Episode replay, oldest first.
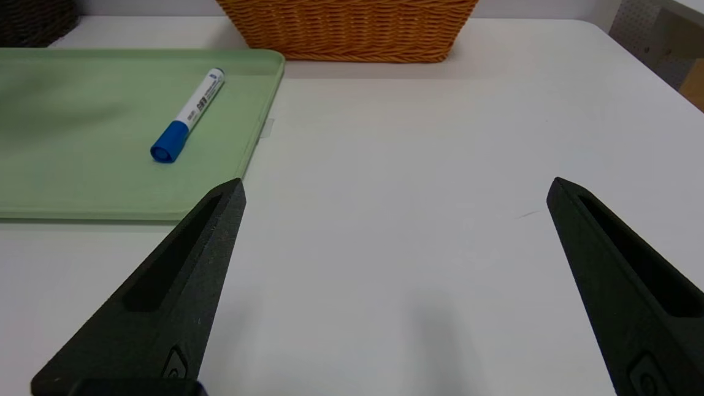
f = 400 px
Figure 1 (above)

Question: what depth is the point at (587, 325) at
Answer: ~20.2 cm.

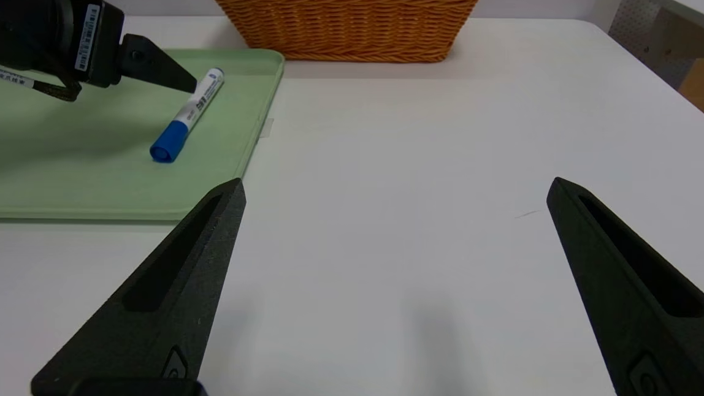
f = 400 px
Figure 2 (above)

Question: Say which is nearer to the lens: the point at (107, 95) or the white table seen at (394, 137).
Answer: The white table seen at (394, 137).

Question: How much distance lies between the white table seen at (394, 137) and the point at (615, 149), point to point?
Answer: ~18.2 cm.

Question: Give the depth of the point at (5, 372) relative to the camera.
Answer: ~18.9 cm.

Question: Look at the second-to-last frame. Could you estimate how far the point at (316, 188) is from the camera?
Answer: ~28.9 cm.

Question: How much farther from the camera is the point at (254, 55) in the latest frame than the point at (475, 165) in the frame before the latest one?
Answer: 14.0 cm.

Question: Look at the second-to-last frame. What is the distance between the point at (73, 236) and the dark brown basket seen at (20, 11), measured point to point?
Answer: ~37.6 cm.

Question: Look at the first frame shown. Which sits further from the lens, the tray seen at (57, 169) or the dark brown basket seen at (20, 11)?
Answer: The dark brown basket.

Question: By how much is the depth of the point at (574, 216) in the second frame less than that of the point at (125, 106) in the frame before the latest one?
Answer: 27.5 cm.

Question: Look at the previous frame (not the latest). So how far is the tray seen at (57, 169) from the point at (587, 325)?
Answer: ~37.4 cm.

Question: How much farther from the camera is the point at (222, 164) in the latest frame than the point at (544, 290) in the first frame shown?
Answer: 8.9 cm.

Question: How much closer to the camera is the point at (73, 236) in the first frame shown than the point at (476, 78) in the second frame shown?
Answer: 16.9 cm.

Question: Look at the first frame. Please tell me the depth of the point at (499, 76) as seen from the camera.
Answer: ~42.6 cm.

